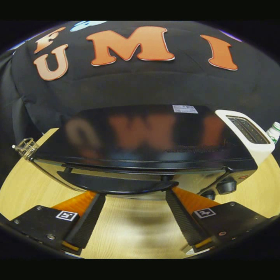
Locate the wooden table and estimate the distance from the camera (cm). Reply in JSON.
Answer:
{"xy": [130, 233], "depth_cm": 20.6}

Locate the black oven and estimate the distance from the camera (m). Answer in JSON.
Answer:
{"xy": [142, 144], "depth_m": 0.187}

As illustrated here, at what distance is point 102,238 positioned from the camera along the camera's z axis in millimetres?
192

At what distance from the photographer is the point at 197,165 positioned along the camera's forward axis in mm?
143

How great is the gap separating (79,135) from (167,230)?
0.973 feet

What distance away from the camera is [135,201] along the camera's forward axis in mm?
280

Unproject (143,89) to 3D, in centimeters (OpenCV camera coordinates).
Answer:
(1.3, -23.4, 47.4)

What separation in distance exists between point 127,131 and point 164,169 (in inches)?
4.26

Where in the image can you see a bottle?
(274, 131)

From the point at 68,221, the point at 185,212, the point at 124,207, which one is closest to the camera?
the point at 68,221

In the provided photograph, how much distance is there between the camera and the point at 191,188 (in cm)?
18.1

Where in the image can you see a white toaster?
[249,136]

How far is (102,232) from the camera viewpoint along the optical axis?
20.9 centimetres

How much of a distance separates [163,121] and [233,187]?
18.7cm

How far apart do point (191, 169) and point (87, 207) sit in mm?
123

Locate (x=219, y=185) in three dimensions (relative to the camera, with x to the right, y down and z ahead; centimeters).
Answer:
(12.7, 7.9, 16.2)

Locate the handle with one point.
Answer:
[115,187]

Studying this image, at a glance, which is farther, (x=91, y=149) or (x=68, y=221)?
(x=91, y=149)

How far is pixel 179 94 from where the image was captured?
1.542 feet

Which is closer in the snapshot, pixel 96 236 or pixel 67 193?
pixel 96 236

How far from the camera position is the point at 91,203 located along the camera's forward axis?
9.6 centimetres

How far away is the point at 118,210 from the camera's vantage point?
260mm
